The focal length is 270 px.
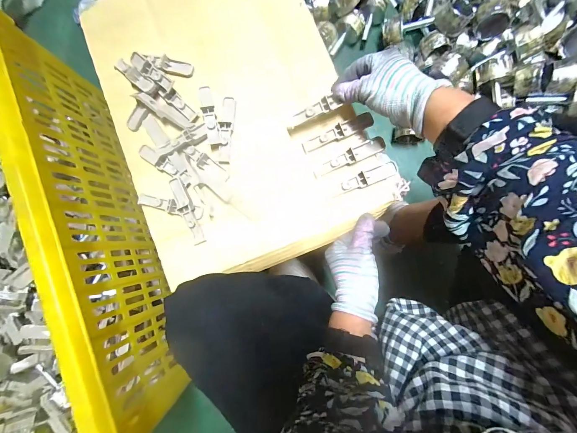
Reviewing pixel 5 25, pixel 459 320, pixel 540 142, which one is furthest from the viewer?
pixel 5 25

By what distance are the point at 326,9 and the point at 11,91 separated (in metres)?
0.620

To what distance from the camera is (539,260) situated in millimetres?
217

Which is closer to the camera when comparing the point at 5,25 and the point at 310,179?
the point at 310,179

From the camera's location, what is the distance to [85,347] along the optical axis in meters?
0.316

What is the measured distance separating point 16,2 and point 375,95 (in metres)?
1.077

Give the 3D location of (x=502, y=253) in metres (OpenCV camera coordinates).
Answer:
(0.208, 0.036, 0.266)

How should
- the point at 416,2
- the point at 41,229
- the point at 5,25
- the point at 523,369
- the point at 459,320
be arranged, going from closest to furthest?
1. the point at 523,369
2. the point at 41,229
3. the point at 459,320
4. the point at 5,25
5. the point at 416,2

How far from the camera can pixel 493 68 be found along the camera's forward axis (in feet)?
1.766

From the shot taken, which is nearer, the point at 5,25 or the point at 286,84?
the point at 286,84

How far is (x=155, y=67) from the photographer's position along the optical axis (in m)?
0.407

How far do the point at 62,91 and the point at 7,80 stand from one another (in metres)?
0.160

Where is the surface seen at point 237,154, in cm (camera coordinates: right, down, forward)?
(-7.5, -9.1, 40.3)

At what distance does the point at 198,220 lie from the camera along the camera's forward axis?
402mm

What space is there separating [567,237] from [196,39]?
0.514m

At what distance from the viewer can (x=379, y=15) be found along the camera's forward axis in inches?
25.92

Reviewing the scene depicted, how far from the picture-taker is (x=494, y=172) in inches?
9.52

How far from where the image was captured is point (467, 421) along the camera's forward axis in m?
0.257

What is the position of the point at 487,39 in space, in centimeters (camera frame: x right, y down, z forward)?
(41.6, -37.1, 57.4)

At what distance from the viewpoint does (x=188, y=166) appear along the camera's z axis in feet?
1.320

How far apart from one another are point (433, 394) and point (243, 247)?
27.6 centimetres

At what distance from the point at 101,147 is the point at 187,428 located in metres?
0.836

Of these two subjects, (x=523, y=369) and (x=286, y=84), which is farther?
(x=286, y=84)
